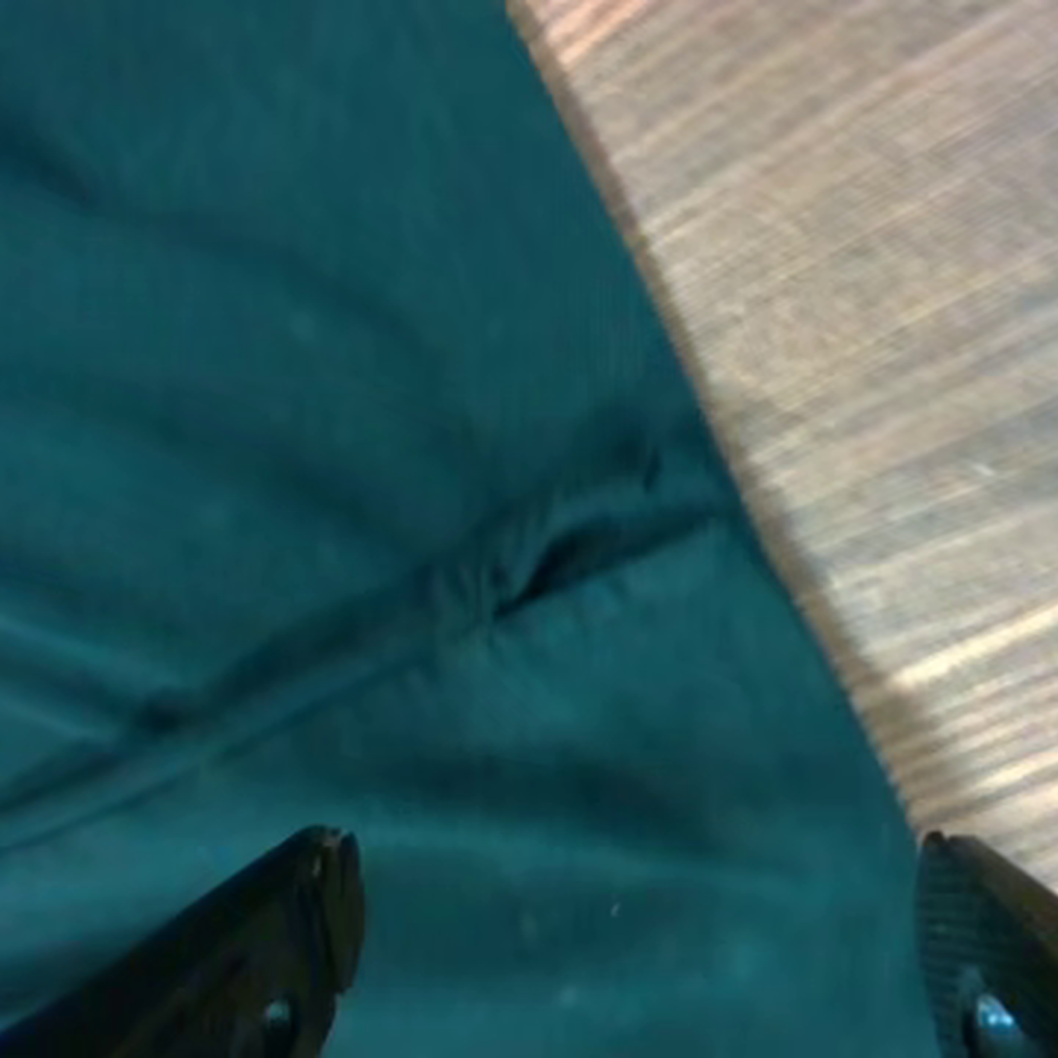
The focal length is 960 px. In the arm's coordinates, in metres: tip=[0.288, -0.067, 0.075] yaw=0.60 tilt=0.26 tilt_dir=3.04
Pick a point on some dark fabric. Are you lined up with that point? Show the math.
Dark fabric: pixel (239, 545)
Spot straight below the gripper: (732, 597)
Gap right in the picture ~ -0.102 m
Gap up in the picture ~ 0.003 m
Picture right, in the arm's axes = (cos(yaw), sin(yaw)) = (cos(0.60), sin(0.60)) = (0.825, 0.565)
Picture up, in the arm's axes = (-sin(yaw), cos(yaw)) = (-0.565, 0.825)
Move = gap right * picture right + gap up * picture up = -0.102 * (0.825, 0.565) + 0.003 * (-0.565, 0.825) = (-0.086, -0.055) m
Goal = tip + move = (0.288, -0.067) + (-0.086, -0.055) = (0.202, -0.122) m
Distance to move = sqrt((-0.086)**2 + (-0.055)**2) = 0.102 m
Lined up (within 0.02 m)? 0.102 >= 0.02, so no
